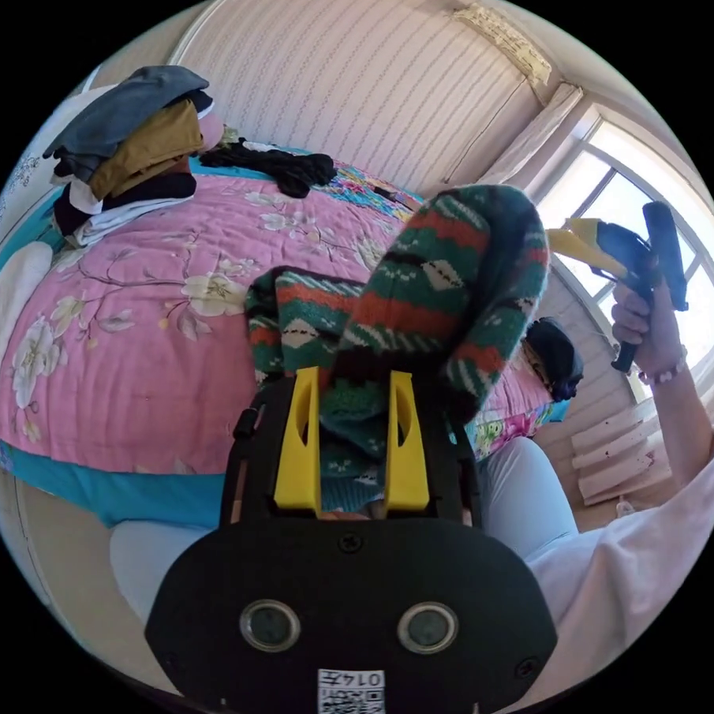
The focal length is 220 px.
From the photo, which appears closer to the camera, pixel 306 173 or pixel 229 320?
pixel 229 320

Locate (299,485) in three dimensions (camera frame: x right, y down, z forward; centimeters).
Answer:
(-1.8, 4.1, 6.2)

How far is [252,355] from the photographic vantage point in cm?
24.0

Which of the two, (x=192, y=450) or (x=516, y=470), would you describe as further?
(x=516, y=470)

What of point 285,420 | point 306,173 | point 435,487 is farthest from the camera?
point 306,173

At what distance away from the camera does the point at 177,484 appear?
0.146 m

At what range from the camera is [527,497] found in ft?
0.968

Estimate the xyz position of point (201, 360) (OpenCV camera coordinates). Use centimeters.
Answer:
(-16.9, 0.2, 20.7)

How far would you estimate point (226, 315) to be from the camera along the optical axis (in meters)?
0.249

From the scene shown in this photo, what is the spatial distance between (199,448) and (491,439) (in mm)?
497

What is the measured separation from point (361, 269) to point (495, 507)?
579 mm

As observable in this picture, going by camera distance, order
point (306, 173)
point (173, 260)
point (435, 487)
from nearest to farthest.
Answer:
point (435, 487) < point (173, 260) < point (306, 173)

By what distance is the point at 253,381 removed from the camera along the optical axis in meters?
0.226

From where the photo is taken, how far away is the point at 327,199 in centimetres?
63.4

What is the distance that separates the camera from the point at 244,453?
70 millimetres

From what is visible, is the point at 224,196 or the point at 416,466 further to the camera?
the point at 224,196

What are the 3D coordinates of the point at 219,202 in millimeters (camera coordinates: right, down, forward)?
(-323, -369, 393)

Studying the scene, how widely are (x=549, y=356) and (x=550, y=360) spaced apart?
1.6cm

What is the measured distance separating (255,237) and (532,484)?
72.2cm

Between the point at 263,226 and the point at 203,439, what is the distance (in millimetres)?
426

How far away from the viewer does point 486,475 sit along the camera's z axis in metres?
0.406

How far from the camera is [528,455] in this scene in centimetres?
36.8

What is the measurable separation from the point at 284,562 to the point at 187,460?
191 mm
